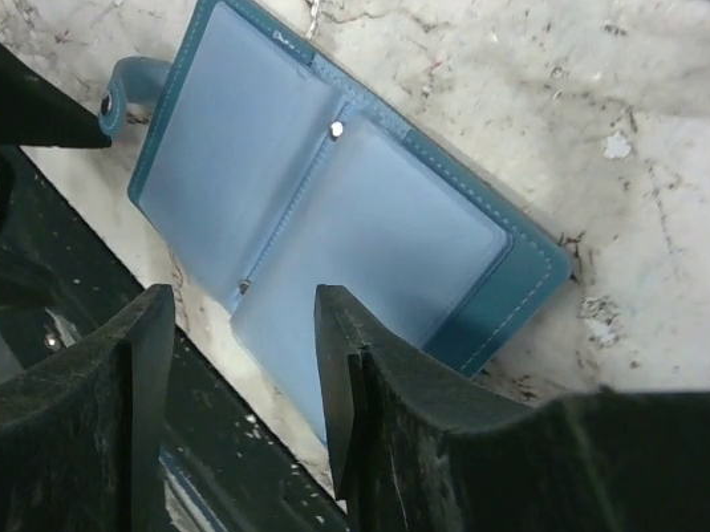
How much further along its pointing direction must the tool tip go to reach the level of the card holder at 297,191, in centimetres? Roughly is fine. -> Approx. 5 cm
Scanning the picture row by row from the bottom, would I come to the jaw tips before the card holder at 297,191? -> Yep
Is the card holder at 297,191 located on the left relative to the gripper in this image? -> Nope
